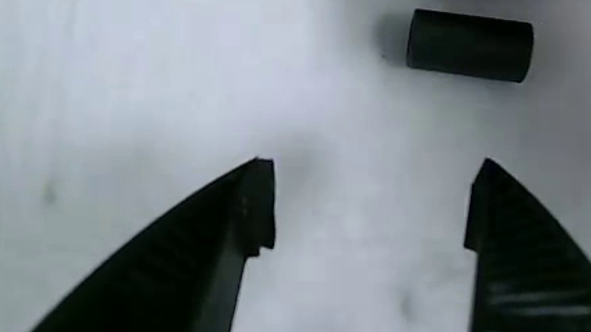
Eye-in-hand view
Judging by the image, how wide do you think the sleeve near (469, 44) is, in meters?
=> 0.02 m
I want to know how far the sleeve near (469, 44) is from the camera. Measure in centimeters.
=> 18 cm
